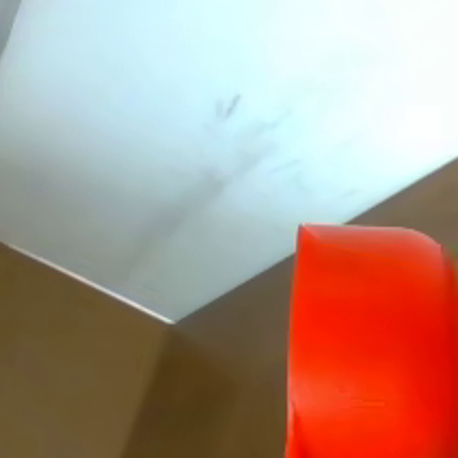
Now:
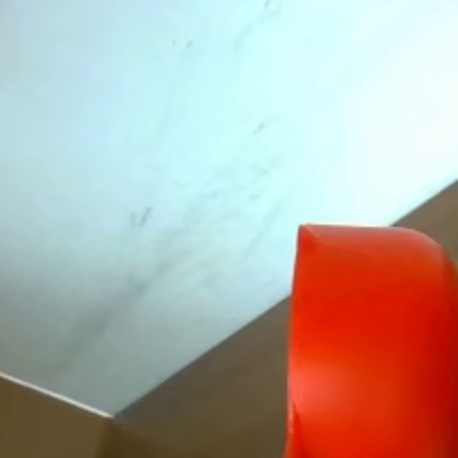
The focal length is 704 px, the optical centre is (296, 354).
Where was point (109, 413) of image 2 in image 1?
[171, 319]
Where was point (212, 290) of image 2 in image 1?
[294, 195]
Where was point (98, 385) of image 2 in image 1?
[163, 290]
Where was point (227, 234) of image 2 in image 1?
[319, 132]
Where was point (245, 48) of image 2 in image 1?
out of view
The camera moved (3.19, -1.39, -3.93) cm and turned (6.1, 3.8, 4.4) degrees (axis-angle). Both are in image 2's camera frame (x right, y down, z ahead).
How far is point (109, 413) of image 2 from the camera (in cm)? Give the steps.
Match in image 1: (171, 319)
Lens distortion: small
Corrected for the turn = (171, 319) rotated by (-6.1, -3.8, -4.4) degrees = (123, 406)
Parallax in x = 123 - 109 = 14 px
Pixels from centre = 123 - 296 = -173 px
Depth = (focal length × move right - pixels from centre × move ahead) / parallax = (704 × 3.19 - (-173) × (-3.93)) / 14 = (2245.76 - 679.89) / 14 = 1565.87 / 14 = 111.8 cm
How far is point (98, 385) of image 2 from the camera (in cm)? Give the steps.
Match in image 1: (163, 290)
Lens distortion: small
Corrected for the turn = (163, 290) rotated by (-6.1, -3.8, -4.4) degrees = (113, 377)
Parallax in x = 113 - 98 = 15 px
Pixels from centre = 113 - 296 = -183 px
Depth = (focal length × move right - pixels from centre × move ahead) / parallax = (704 × 3.19 - (-183) × (-3.93)) / 15 = (2245.76 - 719.19) / 15 = 1526.57 / 15 = 101.8 cm
